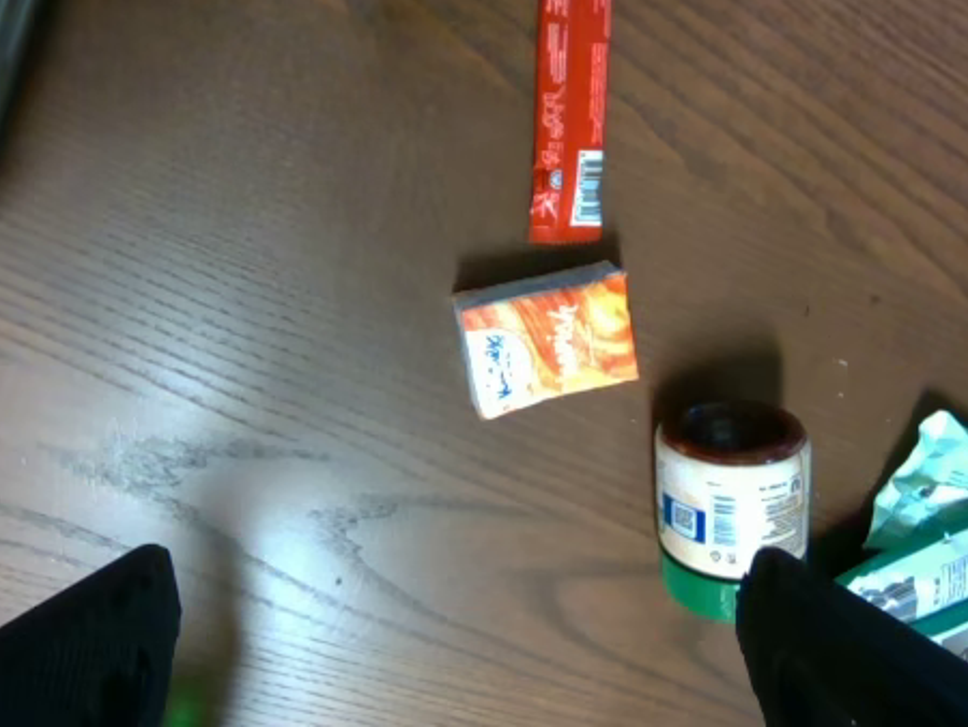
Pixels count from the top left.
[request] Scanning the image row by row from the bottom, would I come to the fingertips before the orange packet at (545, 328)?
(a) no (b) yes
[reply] (b) yes
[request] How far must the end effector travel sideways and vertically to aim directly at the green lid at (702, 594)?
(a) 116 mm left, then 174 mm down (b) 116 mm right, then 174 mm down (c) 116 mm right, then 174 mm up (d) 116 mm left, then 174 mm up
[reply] (b) 116 mm right, then 174 mm down
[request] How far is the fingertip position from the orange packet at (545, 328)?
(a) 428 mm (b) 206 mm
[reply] (b) 206 mm
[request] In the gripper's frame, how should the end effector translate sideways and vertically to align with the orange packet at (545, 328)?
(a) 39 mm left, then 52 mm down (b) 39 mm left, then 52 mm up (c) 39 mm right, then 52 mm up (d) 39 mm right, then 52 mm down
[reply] (d) 39 mm right, then 52 mm down
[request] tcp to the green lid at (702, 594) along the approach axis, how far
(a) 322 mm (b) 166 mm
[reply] (b) 166 mm
